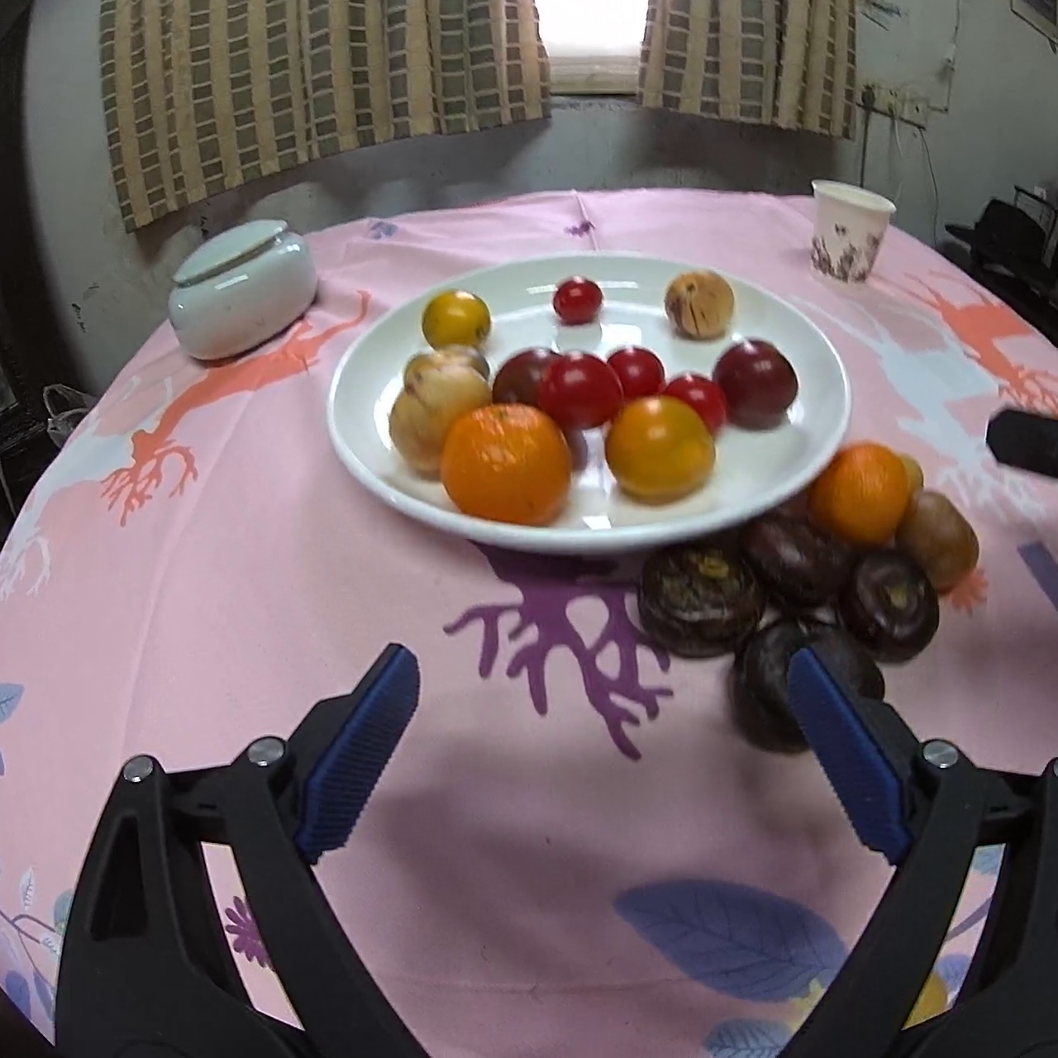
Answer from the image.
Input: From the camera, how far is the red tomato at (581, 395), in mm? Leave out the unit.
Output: 181
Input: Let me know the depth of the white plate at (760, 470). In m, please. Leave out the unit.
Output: 0.210
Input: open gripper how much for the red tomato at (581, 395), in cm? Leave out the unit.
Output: 3.0
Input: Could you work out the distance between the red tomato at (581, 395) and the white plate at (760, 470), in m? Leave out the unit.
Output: 0.084
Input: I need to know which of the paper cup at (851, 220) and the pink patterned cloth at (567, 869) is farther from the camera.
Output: paper cup
